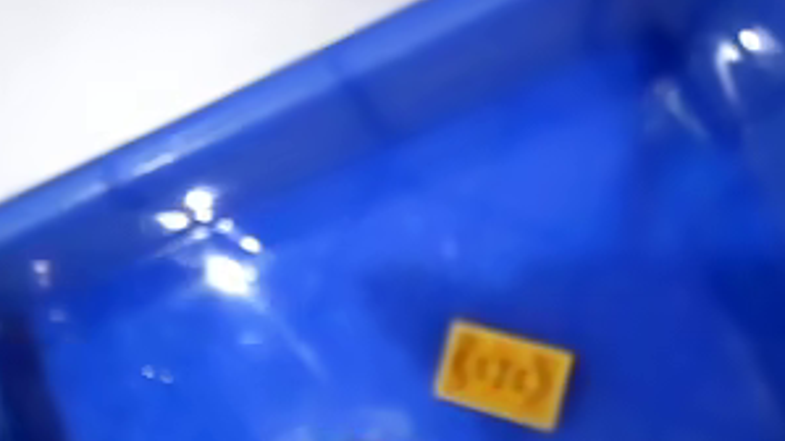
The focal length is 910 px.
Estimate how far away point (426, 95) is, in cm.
19.4
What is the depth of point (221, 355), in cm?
22.8
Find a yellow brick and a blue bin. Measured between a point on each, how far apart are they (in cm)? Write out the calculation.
Yellow brick: at (502, 374), depth ≈ 20.5 cm
Blue bin: at (665, 148), depth ≈ 20.6 cm
Offset in the image plane ≈ 6.3 cm
Depth offset = 20.6 − 20.5 = 0.1 cm
Total distance = √(offset in the image plane² + depth offset²) = √(6.3² + 0.1²) = 6.3 cm
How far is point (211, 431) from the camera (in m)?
0.23
